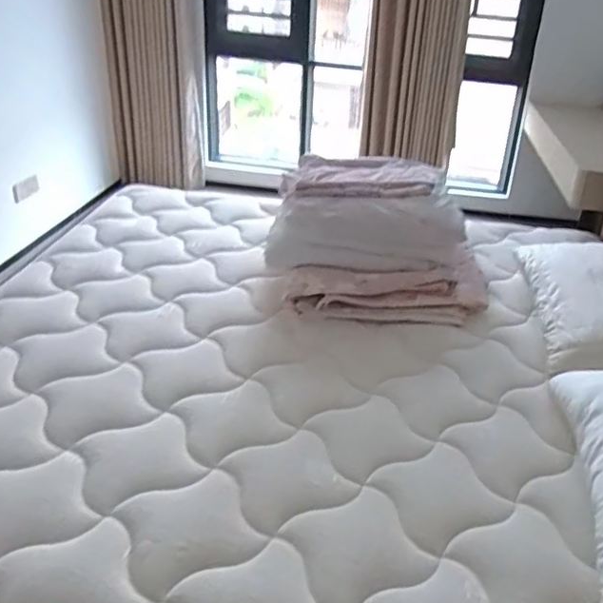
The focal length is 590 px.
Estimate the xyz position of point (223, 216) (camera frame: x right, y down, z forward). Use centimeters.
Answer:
(-28.9, -33.5, 229.7)

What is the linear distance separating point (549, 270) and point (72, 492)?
129.5 cm

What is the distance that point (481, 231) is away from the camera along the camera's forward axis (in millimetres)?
2294

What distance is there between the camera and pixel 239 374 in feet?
4.931

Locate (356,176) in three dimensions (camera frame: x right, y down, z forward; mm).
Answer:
(178, -400, 1833)

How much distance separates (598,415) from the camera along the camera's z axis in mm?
1171

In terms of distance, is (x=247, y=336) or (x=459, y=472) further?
(x=247, y=336)

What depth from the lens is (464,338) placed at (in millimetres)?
1609

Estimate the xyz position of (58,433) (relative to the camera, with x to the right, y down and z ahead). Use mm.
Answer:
(-494, 266, 1321)

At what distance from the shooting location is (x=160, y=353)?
1.564 metres

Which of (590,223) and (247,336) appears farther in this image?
(590,223)

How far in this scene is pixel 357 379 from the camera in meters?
1.473

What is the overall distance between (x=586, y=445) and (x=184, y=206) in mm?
1710

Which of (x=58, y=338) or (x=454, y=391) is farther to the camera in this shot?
(x=58, y=338)

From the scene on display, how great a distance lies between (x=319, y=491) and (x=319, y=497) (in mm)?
14

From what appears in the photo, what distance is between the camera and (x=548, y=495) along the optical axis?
3.801 ft

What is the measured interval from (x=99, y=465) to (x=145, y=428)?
11.7 centimetres

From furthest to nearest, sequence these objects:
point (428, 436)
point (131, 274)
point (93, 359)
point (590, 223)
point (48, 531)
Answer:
point (590, 223)
point (131, 274)
point (93, 359)
point (428, 436)
point (48, 531)

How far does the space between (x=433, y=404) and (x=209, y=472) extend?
522 mm

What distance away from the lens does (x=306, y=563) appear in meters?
1.058

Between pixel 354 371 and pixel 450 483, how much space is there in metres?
0.392

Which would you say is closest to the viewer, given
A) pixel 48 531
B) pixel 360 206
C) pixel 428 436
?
pixel 48 531

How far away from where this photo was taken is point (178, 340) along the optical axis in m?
1.603
